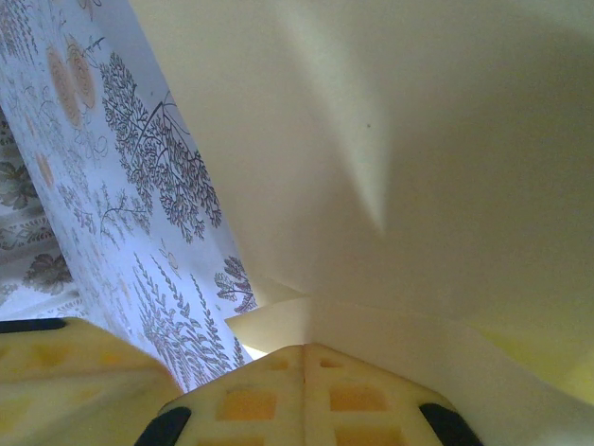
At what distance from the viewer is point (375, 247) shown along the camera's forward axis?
0.07 metres

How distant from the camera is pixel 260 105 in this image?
0.07 m

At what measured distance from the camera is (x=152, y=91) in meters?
0.11

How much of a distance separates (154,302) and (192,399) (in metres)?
0.15

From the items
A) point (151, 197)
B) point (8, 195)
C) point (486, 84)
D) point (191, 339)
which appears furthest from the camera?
point (8, 195)

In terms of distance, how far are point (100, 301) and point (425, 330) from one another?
388mm

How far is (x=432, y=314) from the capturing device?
2.39 inches

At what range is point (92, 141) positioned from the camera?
0.18 meters

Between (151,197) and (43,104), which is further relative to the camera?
(43,104)

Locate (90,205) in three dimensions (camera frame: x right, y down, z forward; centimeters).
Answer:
(-13.7, -1.2, 24.3)

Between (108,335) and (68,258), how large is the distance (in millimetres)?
452

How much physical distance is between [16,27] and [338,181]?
262 millimetres

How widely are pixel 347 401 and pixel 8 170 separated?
0.61m

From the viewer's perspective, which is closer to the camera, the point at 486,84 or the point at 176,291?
the point at 486,84

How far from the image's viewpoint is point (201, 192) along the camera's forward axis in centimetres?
10.9

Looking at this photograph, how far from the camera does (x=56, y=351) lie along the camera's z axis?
83 millimetres

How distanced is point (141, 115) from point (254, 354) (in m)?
0.09

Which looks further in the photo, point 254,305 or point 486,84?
point 254,305

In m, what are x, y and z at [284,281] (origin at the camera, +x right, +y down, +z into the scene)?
(-0.003, 0.014, 0.091)

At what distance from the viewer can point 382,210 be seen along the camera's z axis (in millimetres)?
61

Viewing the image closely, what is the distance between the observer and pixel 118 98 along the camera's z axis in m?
0.14

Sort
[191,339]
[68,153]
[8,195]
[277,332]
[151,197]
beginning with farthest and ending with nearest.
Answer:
[8,195], [68,153], [191,339], [151,197], [277,332]

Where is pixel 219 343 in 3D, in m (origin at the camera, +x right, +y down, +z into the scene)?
(-0.030, 0.047, 0.144)
